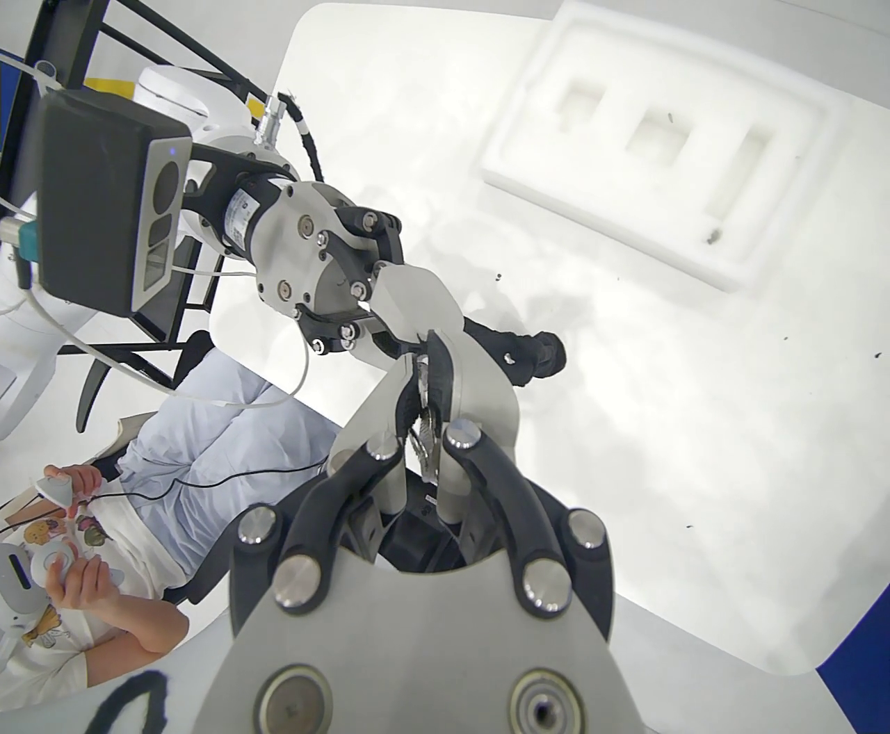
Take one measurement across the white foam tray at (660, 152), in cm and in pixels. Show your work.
True size ≈ 21.0 cm
Opposite edges: (619, 239), (709, 39)
Size in pixels = sqrt((709 - 619)^2 + (239 - 39)^2) = 219 px
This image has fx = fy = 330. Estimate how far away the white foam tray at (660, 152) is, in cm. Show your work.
Distance = focal length * true size / size in pixels = 330 * 21.0 / 219 = 31.6 cm
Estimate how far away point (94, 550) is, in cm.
56.9
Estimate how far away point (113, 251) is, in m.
0.106
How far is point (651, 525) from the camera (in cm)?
36.3
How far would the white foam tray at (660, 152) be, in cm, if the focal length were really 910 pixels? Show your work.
Distance = focal length * true size / size in pixels = 910 * 21.0 / 219 = 87.3 cm
